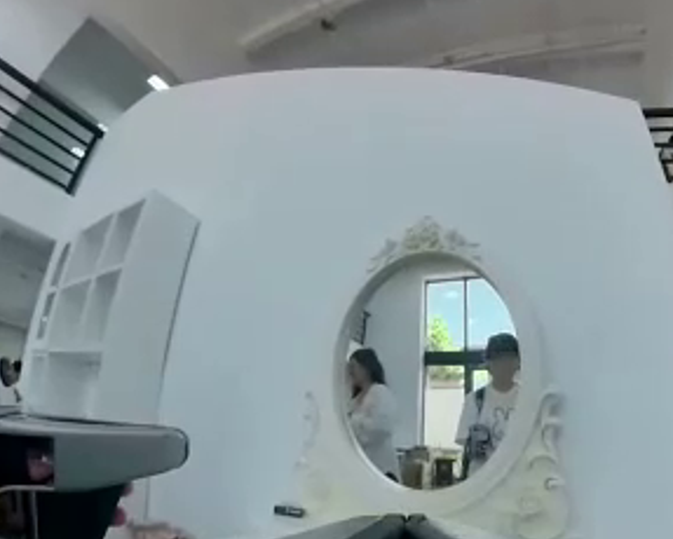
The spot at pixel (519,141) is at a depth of ninety-four centimetres.
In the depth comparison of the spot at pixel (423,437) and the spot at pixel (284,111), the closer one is the spot at pixel (423,437).
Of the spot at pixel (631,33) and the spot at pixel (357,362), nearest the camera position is the spot at pixel (357,362).
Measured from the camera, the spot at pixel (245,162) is one hundred fifty-five centimetres away.
